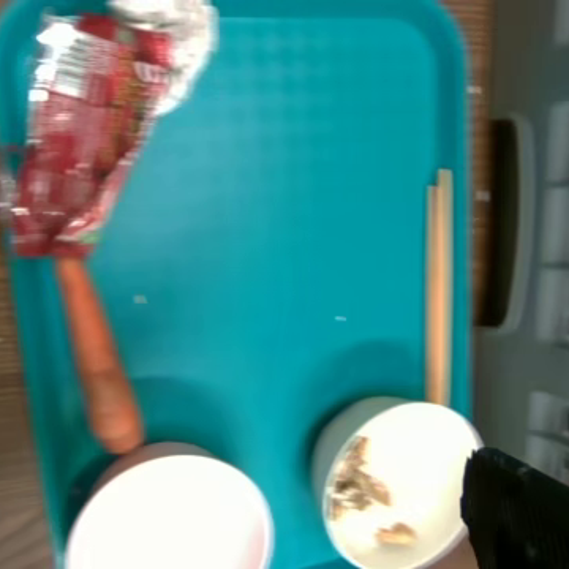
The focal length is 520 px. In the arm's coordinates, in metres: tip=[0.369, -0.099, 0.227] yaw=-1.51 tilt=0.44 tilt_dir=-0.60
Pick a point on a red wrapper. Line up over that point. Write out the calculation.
Red wrapper: pixel (101, 71)
Going straight down, the gripper lands at: (115, 297)
Gap right in the picture: about -0.008 m
Gap up in the picture: about 0.125 m
Picture right, in the arm's axes = (cos(yaw), sin(yaw)) = (cos(-1.51), sin(-1.51)) = (0.061, -0.998)
Picture up, in the arm's axes = (-sin(yaw), cos(yaw)) = (0.998, 0.061)
Move = gap right * picture right + gap up * picture up = -0.008 * (0.061, -0.998) + 0.125 * (0.998, 0.061) = (0.124, 0.016) m
New position = tip + move = (0.369, -0.099) + (0.124, 0.016) = (0.493, -0.083) m
Distance to move = sqrt(0.124^2 + 0.016^2) = 0.125 m
Lined up before moving (within 0.02 m)? 0.125 >= 0.02, so no
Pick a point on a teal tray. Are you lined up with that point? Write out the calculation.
Teal tray: pixel (256, 263)
Going straight down, the gripper lands at: (115, 297)
Gap right in the picture: about 0.091 m
Gap up in the picture: about 0.019 m
Picture right, in the arm's axes = (cos(yaw), sin(yaw)) = (cos(-1.51), sin(-1.51)) = (0.061, -0.998)
Picture up, in the arm's axes = (-sin(yaw), cos(yaw)) = (0.998, 0.061)
Move = gap right * picture right + gap up * picture up = 0.091 * (0.061, -0.998) + 0.019 * (0.998, 0.061) = (0.025, -0.090) m
New position = tip + move = (0.369, -0.099) + (0.025, -0.090) = (0.394, -0.189) m
Distance to move = sqrt(0.025^2 + (-0.090)^2) = 0.093 m
Lined up (within 0.02 m)? 0.093 >= 0.02, so no
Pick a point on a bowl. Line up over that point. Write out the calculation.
Bowl: pixel (176, 514)
Going straight down, the gripper lands at: (115, 297)
Gap right in the picture: about 0.031 m
Gap up in the picture: about -0.130 m
Picture right, in the arm's axes = (cos(yaw), sin(yaw)) = (cos(-1.51), sin(-1.51)) = (0.061, -0.998)
Picture up, in the arm's axes = (-sin(yaw), cos(yaw)) = (0.998, 0.061)
Move = gap right * picture right + gap up * picture up = 0.031 * (0.061, -0.998) + (-0.130) * (0.998, 0.061) = (-0.128, -0.039) m
New position = tip + move = (0.369, -0.099) + (-0.128, -0.039) = (0.241, -0.138) m
Distance to move = sqrt((-0.128)^2 + (-0.039)^2) = 0.134 m
Lined up before moving (within 0.02 m)? 0.134 >= 0.02, so no
